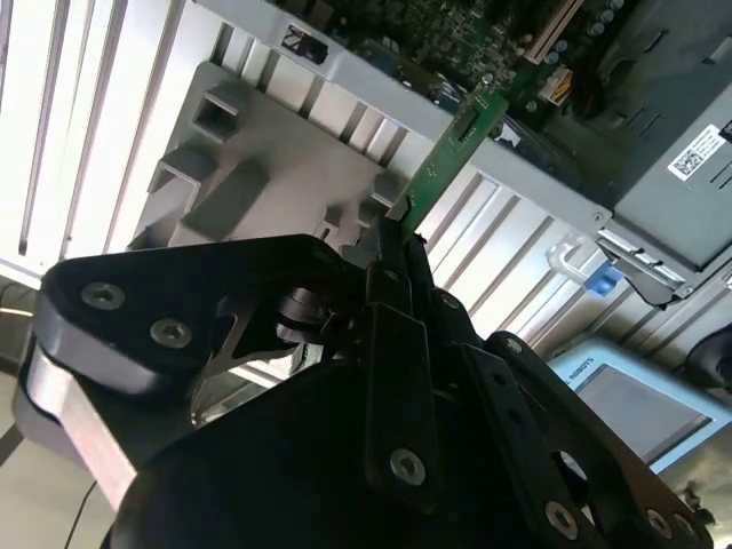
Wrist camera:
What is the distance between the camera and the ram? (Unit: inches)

~6.2 in

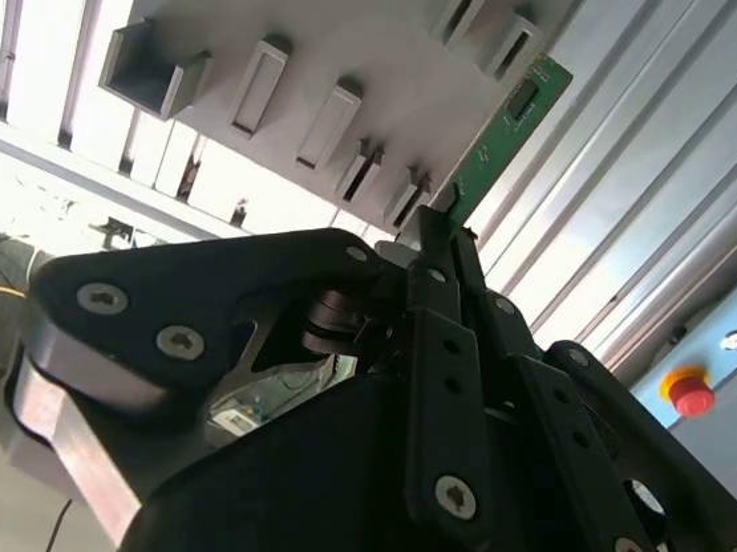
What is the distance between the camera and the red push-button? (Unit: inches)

~14.9 in

